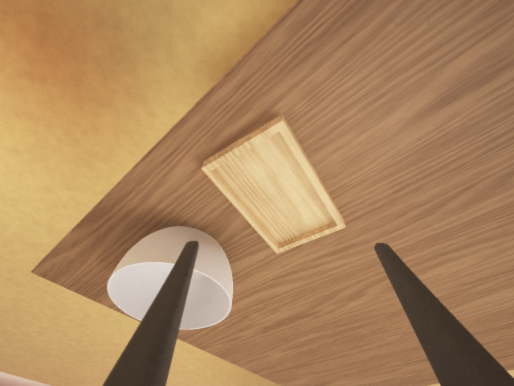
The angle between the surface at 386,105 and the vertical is 90 degrees.
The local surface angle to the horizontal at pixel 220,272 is 87 degrees.
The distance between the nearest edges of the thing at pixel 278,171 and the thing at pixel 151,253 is 0.063 meters.
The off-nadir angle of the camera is 37 degrees.
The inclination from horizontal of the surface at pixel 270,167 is 0 degrees.
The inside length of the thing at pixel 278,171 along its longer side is 0.165 meters.
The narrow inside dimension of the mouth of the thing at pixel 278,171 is 0.095 meters.
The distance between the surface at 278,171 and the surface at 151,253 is 0.191 meters.
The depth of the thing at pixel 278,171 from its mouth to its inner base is 0.011 meters.
